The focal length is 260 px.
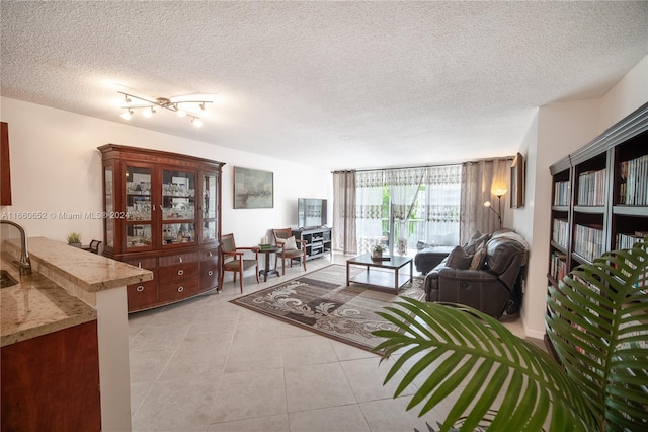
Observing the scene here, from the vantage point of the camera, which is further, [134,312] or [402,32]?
[134,312]

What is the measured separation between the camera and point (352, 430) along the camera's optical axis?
1.59m

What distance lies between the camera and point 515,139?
394cm

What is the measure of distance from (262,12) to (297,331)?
8.89ft

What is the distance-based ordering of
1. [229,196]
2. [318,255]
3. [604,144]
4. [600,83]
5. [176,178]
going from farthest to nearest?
[318,255] → [229,196] → [176,178] → [600,83] → [604,144]

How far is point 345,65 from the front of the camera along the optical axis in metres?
1.88

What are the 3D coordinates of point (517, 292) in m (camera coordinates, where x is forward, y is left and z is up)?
(3.27, -2.40, -0.94)

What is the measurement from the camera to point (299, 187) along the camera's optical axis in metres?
6.36

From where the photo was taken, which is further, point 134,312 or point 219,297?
point 219,297

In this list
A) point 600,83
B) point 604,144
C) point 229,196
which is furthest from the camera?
point 229,196

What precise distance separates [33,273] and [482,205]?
645 cm

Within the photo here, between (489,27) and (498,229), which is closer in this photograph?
(489,27)

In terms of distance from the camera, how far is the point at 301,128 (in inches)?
135

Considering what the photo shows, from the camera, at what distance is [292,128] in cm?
344

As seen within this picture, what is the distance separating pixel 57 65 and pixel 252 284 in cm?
343

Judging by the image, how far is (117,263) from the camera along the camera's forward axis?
1459mm

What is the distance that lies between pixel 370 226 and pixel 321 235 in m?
1.37

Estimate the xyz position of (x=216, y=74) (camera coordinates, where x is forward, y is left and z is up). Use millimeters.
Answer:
(2033, 829, 1086)

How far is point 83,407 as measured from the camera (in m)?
1.05

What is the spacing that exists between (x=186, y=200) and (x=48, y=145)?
56.5 inches

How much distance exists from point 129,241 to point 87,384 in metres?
2.47

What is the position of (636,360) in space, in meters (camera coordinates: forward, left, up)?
(0.68, -0.80, -0.37)

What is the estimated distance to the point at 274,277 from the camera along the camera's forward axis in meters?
4.85
